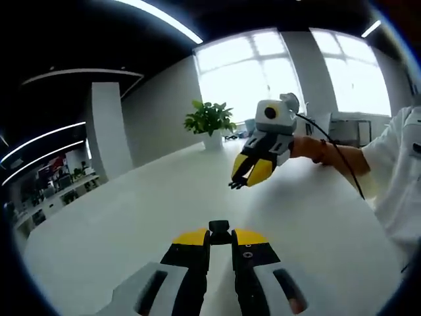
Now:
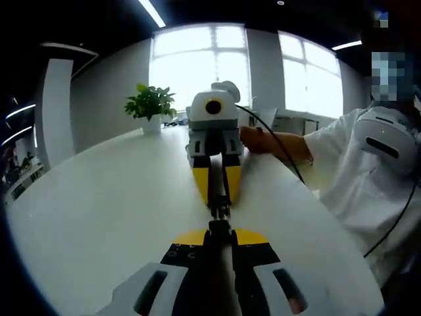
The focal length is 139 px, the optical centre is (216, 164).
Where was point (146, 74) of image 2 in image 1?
[197, 91]
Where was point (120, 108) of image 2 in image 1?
[178, 124]
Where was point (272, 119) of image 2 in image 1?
[328, 124]
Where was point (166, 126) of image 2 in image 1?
[226, 139]
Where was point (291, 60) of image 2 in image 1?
[331, 58]
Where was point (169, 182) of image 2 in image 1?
[242, 198]
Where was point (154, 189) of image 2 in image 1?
[229, 205]
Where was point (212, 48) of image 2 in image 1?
[255, 57]
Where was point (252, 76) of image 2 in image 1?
[300, 81]
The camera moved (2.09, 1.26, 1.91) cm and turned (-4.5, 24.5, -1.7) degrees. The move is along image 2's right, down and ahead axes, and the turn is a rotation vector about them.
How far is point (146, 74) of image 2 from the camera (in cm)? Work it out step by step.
In image 1: (197, 91)
Lens distortion: too large to triangulate
Depth by eye ≈ 174.8 cm
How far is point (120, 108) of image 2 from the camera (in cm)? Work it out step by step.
In image 1: (178, 124)
Lens distortion: too large to triangulate
Depth by eye ≈ 189.7 cm
